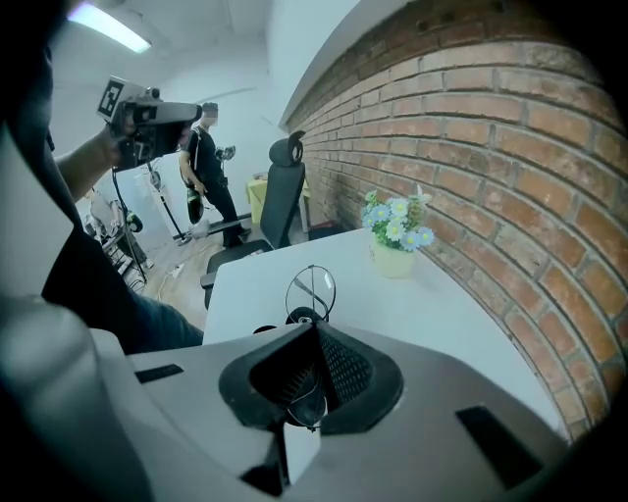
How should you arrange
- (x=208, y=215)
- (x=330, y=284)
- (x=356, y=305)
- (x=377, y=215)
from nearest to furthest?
(x=377, y=215)
(x=356, y=305)
(x=330, y=284)
(x=208, y=215)

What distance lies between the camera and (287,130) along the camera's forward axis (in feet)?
6.20

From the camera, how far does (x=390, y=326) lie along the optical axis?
0.25 m

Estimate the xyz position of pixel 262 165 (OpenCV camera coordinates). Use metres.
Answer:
(-0.855, -1.376, 2.097)

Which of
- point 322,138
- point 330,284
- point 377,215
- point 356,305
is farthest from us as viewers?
point 322,138

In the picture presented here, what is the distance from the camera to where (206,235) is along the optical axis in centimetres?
211.2

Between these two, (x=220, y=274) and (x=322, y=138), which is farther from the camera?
(x=322, y=138)

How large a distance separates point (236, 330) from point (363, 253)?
37.3cm

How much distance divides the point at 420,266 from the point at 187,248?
270.9cm

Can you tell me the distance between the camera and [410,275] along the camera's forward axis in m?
0.34

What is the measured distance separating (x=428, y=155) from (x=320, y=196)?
1.03 m

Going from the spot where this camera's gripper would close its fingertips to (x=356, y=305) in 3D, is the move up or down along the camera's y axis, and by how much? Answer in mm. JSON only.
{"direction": "down", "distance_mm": 60}

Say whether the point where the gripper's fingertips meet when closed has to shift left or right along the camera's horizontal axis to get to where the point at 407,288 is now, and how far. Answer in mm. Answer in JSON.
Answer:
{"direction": "right", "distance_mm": 221}

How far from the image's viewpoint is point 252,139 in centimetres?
185.4

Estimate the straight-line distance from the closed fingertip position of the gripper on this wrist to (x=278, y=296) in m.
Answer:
0.24

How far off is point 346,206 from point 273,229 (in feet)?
1.44

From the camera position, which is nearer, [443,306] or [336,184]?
[443,306]

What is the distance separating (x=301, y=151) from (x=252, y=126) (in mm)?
1946

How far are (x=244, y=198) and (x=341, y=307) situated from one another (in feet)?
8.51

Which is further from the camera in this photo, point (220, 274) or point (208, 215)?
point (208, 215)

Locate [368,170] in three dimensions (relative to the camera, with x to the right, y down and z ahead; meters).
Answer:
(0.214, -0.334, 0.546)

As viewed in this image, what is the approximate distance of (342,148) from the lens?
0.67 m

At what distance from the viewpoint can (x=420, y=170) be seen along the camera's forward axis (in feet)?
1.07

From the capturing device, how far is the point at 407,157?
1.152 feet

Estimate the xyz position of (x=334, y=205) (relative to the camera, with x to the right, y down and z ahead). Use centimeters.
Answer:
(12.5, -32.0, 100.3)

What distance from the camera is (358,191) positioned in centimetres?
66.6

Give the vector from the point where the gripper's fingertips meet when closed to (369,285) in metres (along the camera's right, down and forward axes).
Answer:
(0.131, 0.027, 0.222)
